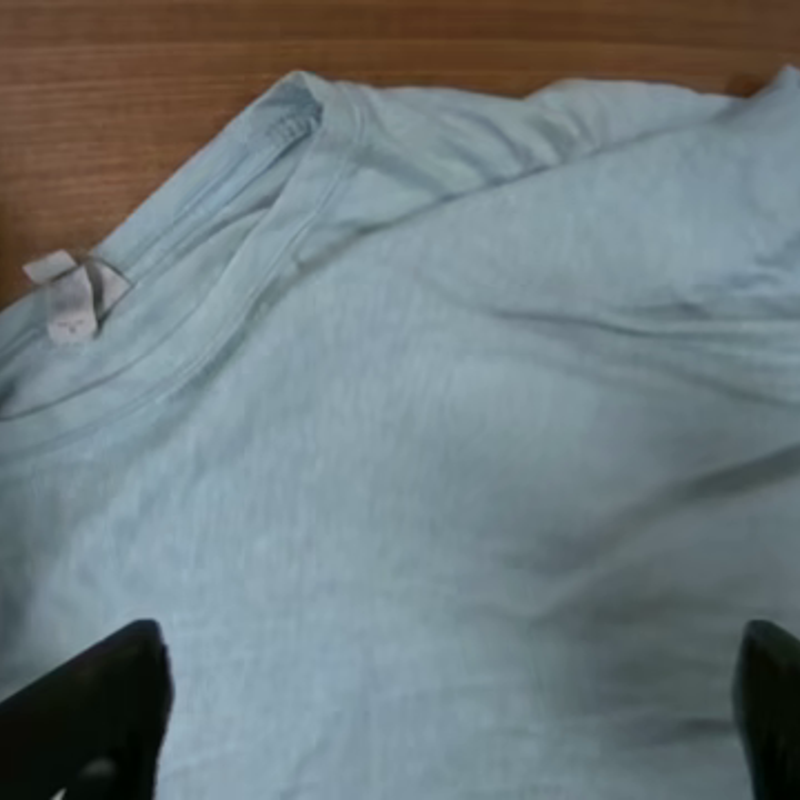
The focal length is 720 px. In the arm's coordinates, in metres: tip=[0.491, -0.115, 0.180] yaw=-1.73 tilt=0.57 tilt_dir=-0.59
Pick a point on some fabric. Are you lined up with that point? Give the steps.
Fabric: pixel (550, 390)
Where the gripper would land: (329, 513)
Error right in the image: about 0.090 m
Error up in the image: about 0.050 m
Image right, in the arm's axes = (cos(yaw), sin(yaw)) = (cos(-1.73), sin(-1.73)) = (-0.159, -0.987)
Image up, in the arm's axes = (-sin(yaw), cos(yaw)) = (0.987, -0.159)
Move = error right * image right + error up * image up = 0.090 * (-0.159, -0.987) + 0.050 * (0.987, -0.159) = (0.035, -0.097) m
Goal = tip + move = (0.491, -0.115) + (0.035, -0.097) = (0.526, -0.212) m
Length of the move = sqrt(0.035^2 + (-0.097)^2) = 0.103 m
Lined up (within 0.02 m)? 0.103 >= 0.02, so no
